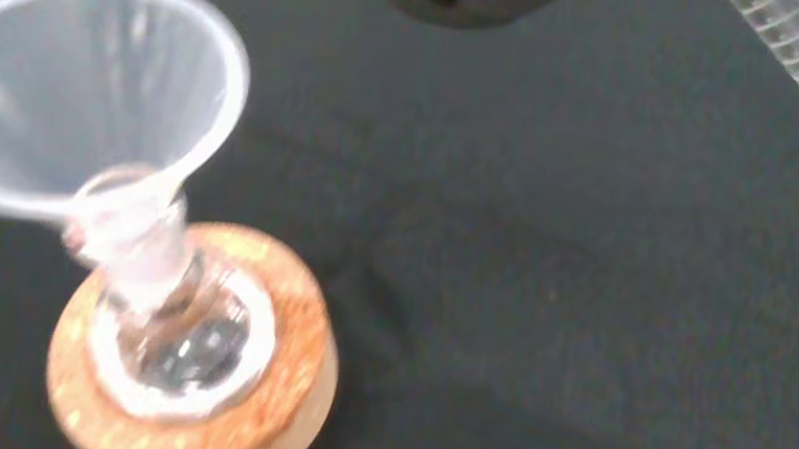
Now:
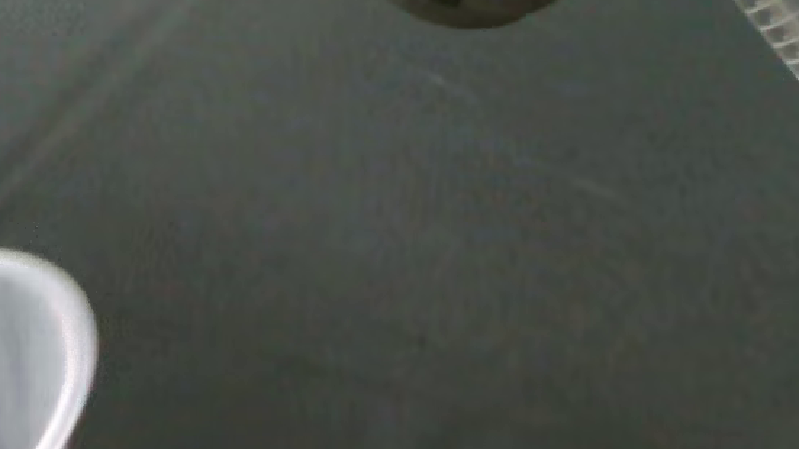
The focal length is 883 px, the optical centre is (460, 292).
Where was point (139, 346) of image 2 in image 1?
hidden
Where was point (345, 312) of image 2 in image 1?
[300, 90]
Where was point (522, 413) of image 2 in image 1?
[448, 188]
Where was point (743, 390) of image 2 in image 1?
[613, 187]
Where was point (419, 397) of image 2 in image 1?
[365, 167]
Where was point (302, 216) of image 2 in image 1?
[258, 1]
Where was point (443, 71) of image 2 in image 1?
out of view
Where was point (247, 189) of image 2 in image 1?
out of view
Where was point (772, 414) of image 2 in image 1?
[631, 207]
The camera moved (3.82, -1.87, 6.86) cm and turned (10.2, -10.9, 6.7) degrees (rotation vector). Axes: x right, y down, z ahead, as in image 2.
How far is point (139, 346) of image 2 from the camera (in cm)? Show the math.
In image 1: hidden, so can't triangulate
Depth ≈ 30.5 cm
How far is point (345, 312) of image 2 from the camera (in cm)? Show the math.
In image 1: (300, 90)
Lens distortion: small
With the camera's turn undone = (300, 90) rotated by (-10.2, 10.9, -6.7) degrees = (459, 262)
Shift in x = 459 - 345 = 114 px
Pixels from centre = 459 - 460 = -1 px
Depth = (focal length × move right - pixels from centre × move ahead) / shift = (883 × 3.82 - (-1) × 6.86) / 114 = (3373.06 - (-6.86)) / 114 = 3379.92 / 114 = 29.6 cm
